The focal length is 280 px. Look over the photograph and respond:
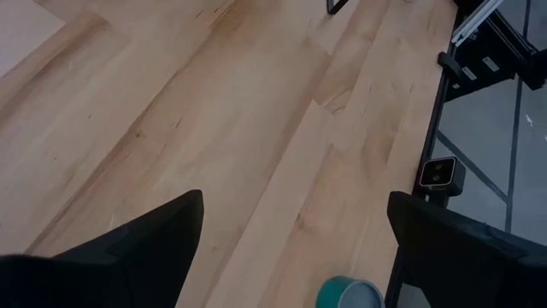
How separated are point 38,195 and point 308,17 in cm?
35.2

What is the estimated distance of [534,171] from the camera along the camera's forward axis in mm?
2381

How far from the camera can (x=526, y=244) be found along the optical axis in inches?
2.57

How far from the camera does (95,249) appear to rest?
0.06 meters

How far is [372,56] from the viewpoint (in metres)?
0.41

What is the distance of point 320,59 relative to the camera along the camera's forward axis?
0.36 meters

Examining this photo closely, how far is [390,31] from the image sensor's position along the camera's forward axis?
0.45 metres

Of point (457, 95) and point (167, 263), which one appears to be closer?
point (167, 263)

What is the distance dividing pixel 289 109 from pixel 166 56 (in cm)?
14.1

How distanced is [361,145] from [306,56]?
137 mm

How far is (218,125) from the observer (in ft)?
0.92

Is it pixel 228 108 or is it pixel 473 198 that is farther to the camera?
pixel 473 198

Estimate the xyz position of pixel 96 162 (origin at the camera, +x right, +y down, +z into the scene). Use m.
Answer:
(-0.147, 0.005, 0.225)

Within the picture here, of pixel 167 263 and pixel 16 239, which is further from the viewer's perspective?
pixel 16 239

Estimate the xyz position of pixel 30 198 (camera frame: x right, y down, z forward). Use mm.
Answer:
(-180, 30, 201)

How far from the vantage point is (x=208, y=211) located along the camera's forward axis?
25.8 centimetres

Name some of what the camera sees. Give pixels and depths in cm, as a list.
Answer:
- teal-rimmed can (350, 293): 27.7 cm

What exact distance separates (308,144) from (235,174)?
0.10 m
